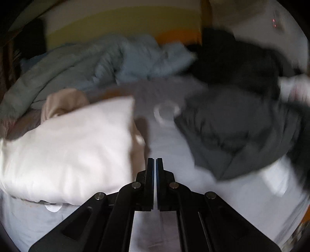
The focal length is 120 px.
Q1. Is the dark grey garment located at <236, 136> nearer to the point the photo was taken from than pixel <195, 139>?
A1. Yes.

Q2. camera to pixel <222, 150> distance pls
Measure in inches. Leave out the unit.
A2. 6.7

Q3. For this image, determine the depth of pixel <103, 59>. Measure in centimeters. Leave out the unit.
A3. 49.1

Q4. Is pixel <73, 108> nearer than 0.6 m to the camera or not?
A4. Yes.

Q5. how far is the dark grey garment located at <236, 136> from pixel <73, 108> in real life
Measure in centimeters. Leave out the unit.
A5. 39.8

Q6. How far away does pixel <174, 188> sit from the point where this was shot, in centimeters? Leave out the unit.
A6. 7.1

